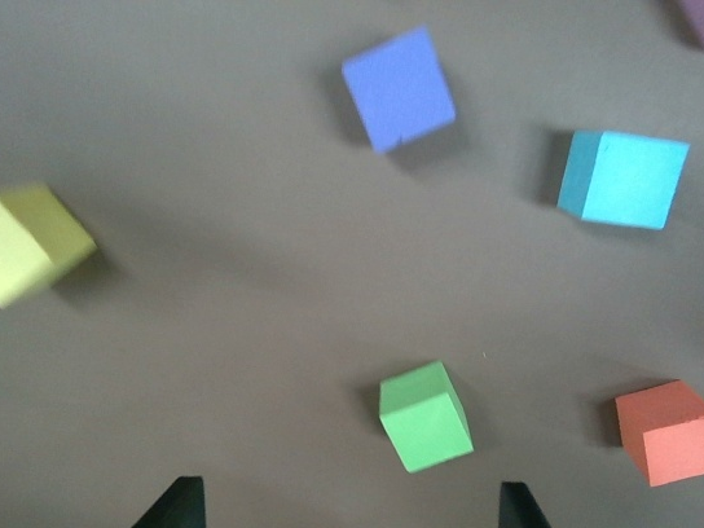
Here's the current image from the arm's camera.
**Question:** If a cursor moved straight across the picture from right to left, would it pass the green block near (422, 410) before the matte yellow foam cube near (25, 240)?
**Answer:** yes

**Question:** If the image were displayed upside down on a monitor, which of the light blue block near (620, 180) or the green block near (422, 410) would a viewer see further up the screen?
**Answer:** the green block

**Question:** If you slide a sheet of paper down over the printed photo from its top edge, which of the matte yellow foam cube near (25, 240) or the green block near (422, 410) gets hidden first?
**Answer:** the matte yellow foam cube

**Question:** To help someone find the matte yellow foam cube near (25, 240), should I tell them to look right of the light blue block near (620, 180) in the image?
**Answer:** no

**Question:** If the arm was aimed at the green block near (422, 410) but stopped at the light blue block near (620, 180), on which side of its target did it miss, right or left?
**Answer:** right

